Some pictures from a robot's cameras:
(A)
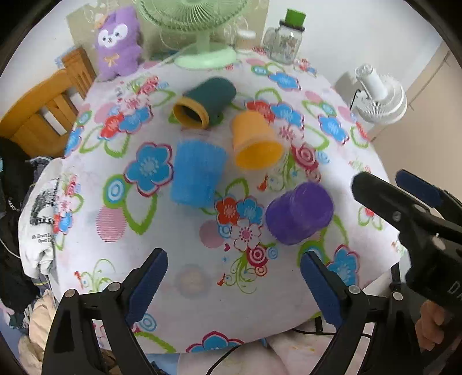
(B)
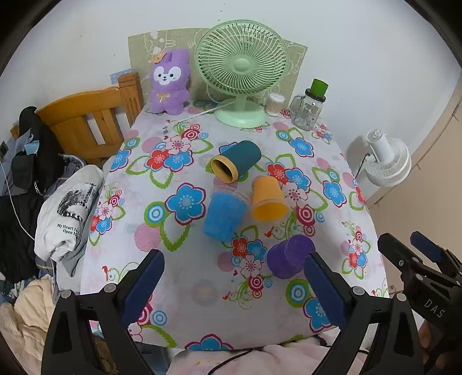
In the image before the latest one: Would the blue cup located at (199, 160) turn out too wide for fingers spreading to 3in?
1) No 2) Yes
1) No
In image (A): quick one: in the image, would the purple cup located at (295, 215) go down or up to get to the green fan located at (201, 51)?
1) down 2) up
2) up
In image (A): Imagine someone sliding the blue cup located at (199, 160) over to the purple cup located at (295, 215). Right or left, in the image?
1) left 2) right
2) right
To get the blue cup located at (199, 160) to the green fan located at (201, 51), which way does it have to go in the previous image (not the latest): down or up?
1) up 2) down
1) up
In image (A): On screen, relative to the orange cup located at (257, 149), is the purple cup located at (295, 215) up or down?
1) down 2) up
1) down
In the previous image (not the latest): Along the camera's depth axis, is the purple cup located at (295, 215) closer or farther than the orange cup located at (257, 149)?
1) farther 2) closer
2) closer
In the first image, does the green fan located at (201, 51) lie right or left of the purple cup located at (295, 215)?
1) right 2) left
2) left
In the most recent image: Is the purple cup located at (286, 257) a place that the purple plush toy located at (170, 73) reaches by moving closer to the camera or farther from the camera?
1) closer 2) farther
1) closer
